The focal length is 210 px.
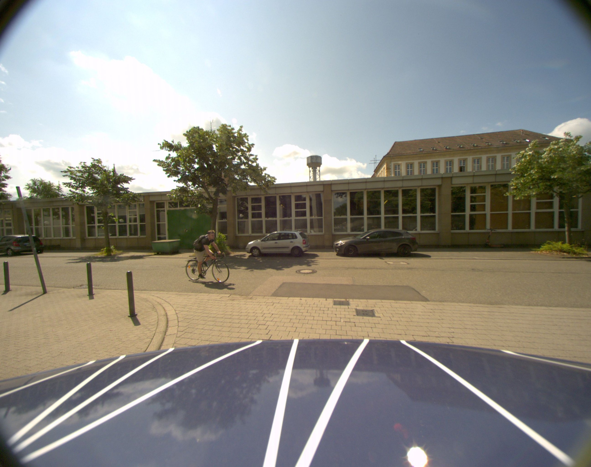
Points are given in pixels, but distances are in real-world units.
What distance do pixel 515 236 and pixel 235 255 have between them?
700 inches

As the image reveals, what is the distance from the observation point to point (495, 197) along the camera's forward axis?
13398mm

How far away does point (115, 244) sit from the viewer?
1898 cm

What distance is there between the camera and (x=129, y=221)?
744 inches

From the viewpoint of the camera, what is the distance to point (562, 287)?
6.05 m

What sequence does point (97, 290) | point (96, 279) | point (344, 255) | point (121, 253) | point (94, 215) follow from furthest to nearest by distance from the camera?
point (94, 215), point (121, 253), point (344, 255), point (96, 279), point (97, 290)

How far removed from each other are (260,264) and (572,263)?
1418 cm

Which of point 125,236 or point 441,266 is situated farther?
point 125,236

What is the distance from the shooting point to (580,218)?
12478 millimetres

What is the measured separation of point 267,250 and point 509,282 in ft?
32.9

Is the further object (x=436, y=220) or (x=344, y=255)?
(x=436, y=220)

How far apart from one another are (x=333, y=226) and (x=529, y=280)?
10084mm

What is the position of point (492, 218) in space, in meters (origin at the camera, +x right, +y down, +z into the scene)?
(12.75, -1.11, 13.49)

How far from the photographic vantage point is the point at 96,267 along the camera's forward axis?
1048cm

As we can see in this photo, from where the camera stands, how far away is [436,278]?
7329 mm

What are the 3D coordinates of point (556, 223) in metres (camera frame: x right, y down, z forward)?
(15.94, -0.79, 12.74)

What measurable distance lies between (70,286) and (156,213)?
41.8ft

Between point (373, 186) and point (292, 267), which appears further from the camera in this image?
point (373, 186)

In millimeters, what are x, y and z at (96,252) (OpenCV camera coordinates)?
(-17451, 1413, 18066)

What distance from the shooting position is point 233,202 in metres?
16.4

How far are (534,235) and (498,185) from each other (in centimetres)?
395

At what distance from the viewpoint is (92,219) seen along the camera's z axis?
20802 mm

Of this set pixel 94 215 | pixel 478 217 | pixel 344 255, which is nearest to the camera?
pixel 344 255
